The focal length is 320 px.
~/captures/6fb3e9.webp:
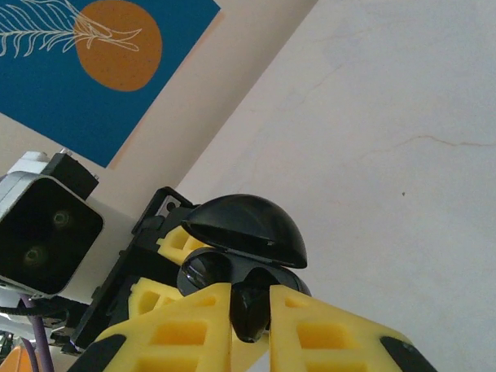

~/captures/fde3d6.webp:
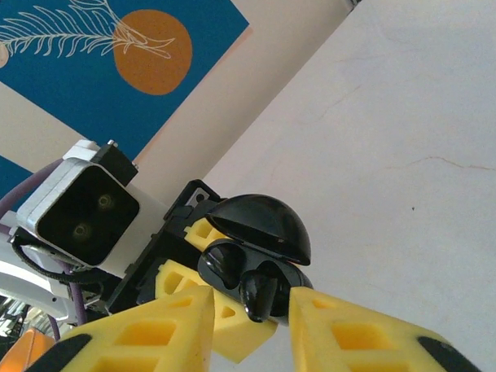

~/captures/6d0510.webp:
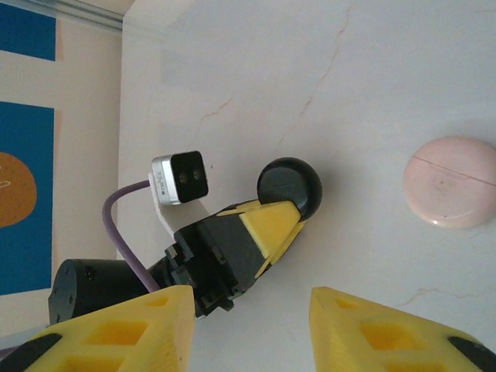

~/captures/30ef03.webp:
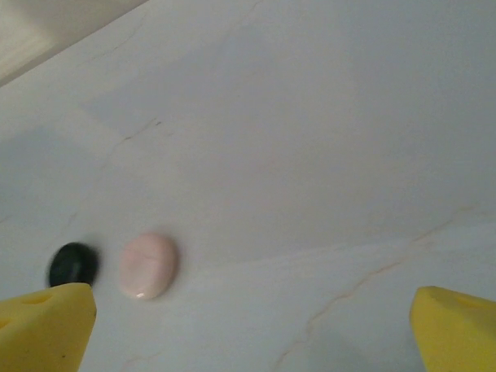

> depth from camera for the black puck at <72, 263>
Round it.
27 centimetres
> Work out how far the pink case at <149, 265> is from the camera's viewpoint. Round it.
23 centimetres
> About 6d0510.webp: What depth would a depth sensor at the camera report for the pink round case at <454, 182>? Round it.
16 centimetres
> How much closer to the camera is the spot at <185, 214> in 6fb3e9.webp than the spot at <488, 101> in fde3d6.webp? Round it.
21 centimetres
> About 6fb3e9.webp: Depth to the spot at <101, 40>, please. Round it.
58 centimetres
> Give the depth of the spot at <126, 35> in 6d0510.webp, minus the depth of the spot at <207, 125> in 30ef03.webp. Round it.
43 centimetres
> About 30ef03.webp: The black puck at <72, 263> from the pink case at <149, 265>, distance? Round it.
9 centimetres
